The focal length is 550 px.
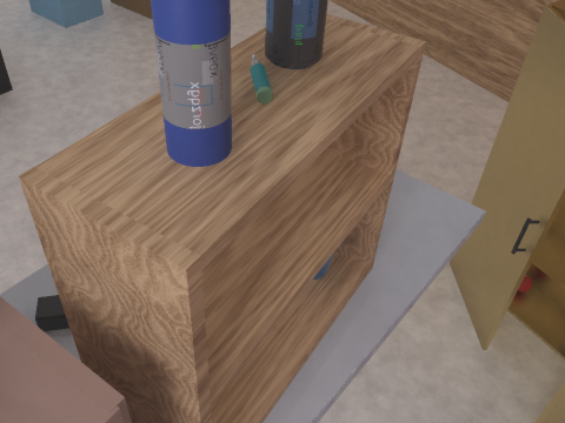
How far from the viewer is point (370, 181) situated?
2.663 ft

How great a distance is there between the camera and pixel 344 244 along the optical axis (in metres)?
0.96

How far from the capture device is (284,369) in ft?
2.63

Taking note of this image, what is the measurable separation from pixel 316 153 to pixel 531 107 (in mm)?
1182

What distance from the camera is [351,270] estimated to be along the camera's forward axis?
95.3 centimetres

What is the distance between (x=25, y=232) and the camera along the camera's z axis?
208.7cm

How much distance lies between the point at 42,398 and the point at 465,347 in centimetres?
160.5

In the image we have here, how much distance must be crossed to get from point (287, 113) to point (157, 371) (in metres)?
0.29

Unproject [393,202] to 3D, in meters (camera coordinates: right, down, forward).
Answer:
(0.223, -0.018, 1.119)

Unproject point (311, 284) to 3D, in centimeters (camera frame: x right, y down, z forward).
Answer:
(4.8, 12.2, 92.5)

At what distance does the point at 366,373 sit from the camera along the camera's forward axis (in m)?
1.72

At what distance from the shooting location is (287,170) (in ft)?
1.61

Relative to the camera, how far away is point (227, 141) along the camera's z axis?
0.49 metres

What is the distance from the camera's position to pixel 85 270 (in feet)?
1.63

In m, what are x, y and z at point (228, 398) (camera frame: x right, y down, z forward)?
(-0.074, 0.259, 0.763)

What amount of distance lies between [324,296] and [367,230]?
12.9cm

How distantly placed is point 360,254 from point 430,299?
1093 millimetres
